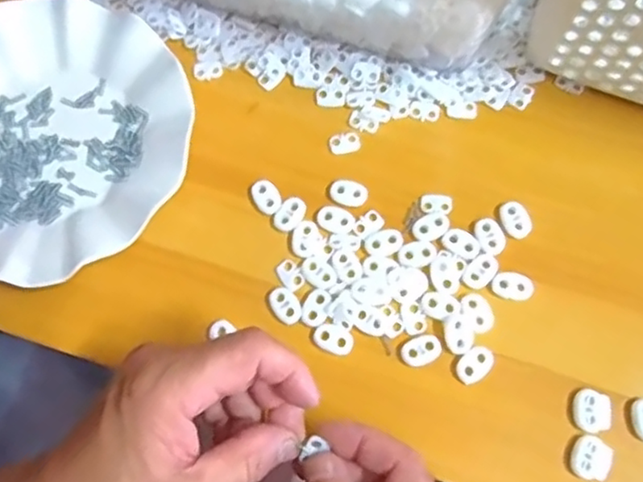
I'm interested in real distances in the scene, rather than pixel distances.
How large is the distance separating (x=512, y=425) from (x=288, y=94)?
242 mm

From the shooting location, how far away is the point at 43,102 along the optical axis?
0.414 m

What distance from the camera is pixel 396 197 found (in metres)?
0.391

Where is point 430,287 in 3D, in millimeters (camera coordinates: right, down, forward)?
(64, 27, 371)

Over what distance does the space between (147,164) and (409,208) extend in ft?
0.535

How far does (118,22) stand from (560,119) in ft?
0.956

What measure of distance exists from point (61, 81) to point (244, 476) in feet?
0.927

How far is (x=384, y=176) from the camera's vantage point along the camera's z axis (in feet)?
1.297

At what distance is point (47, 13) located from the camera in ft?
1.366

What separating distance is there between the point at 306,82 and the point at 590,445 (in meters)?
0.272

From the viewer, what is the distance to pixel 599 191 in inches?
15.24

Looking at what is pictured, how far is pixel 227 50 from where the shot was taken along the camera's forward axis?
424mm

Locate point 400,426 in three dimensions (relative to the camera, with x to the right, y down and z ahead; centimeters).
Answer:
(4.3, 10.3, 35.2)

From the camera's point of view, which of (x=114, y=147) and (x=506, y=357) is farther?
(x=114, y=147)

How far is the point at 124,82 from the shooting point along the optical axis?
0.413 metres

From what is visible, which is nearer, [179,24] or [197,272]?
[197,272]

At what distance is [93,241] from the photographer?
0.374 metres

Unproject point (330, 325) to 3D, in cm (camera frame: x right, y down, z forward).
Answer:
(0.5, 4.8, 36.7)

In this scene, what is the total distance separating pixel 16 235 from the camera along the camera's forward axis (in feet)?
1.259

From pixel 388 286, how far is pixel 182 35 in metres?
0.219
